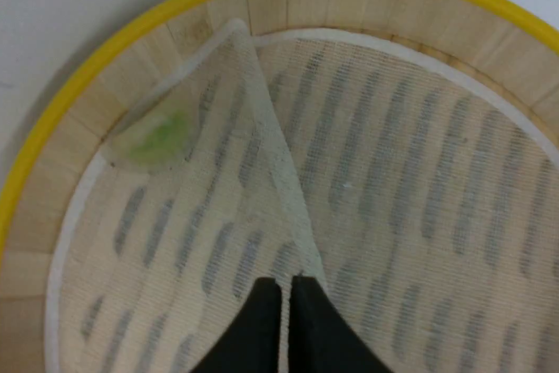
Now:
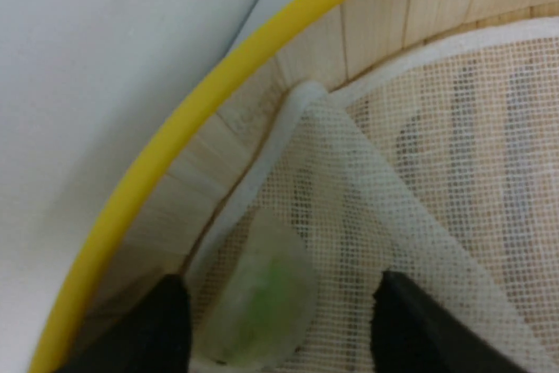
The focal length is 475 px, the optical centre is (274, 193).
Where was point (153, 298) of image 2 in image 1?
on the gripper
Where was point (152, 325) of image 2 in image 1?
on the gripper
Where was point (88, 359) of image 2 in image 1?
on the gripper
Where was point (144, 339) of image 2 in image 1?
on the gripper
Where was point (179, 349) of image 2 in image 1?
on the gripper
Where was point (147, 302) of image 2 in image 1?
on the gripper
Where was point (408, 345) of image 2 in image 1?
on the gripper
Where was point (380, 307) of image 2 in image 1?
on the gripper
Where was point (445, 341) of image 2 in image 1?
on the gripper
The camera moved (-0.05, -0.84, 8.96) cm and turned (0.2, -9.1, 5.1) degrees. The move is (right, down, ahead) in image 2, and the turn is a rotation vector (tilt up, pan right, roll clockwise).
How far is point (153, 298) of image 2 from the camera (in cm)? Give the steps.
In image 1: it moves with the camera, so can't triangulate
Estimated depth: about 10.1 cm
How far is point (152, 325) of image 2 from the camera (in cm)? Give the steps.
In image 1: it moves with the camera, so can't triangulate
Estimated depth: about 9.0 cm
